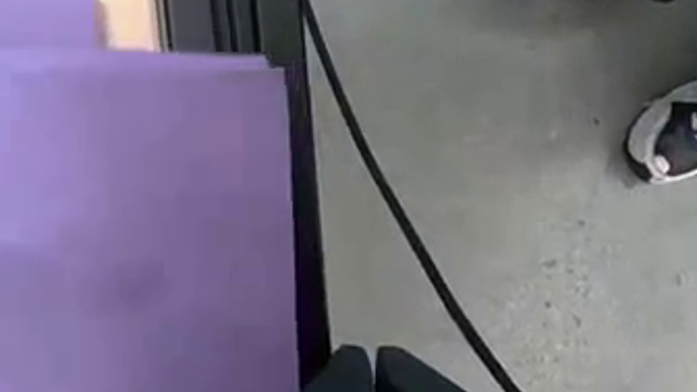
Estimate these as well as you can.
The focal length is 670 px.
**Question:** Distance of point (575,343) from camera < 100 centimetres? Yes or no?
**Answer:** Yes.

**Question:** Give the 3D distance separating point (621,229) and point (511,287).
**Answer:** 15.1 centimetres.

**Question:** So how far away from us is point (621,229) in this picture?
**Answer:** 81.6 centimetres.

